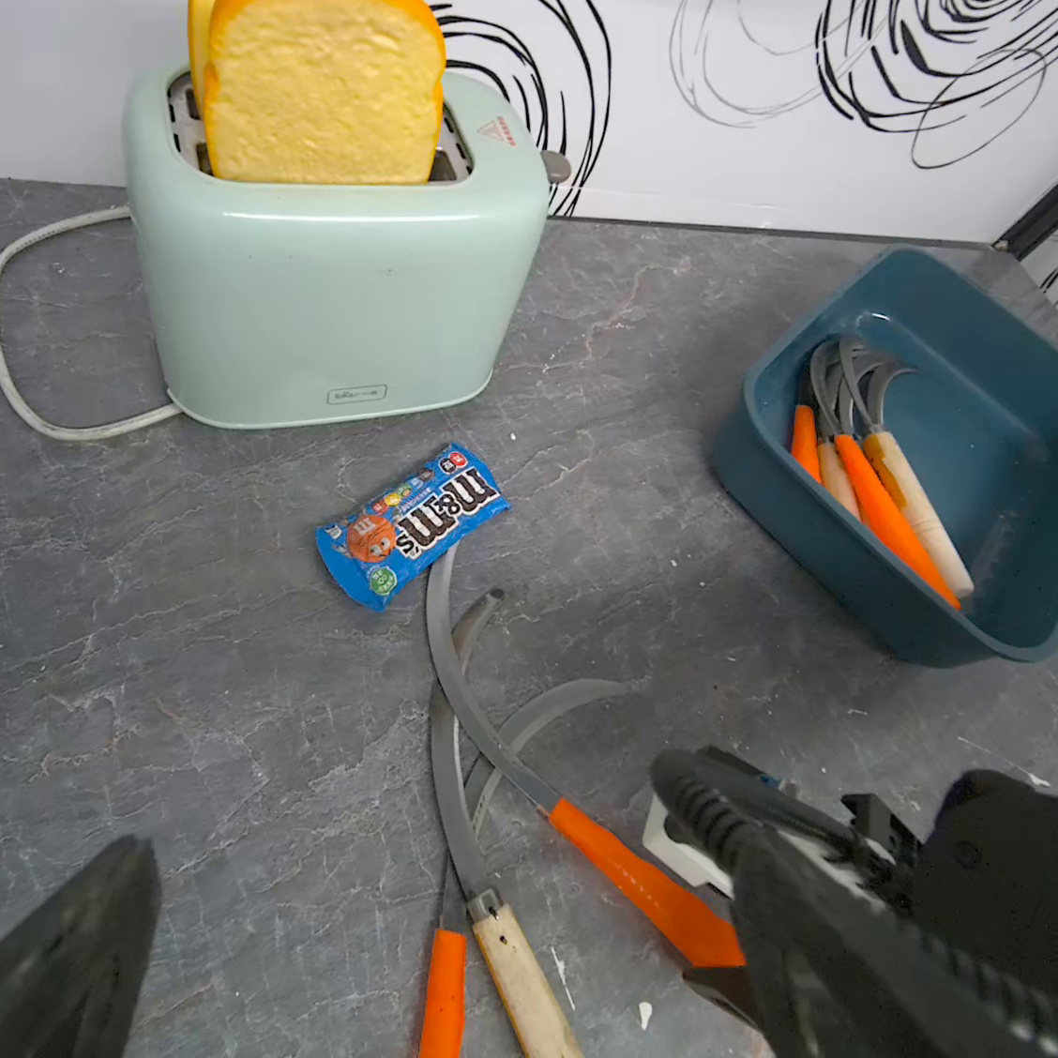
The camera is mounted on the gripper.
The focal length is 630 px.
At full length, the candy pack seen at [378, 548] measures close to 12 centimetres.
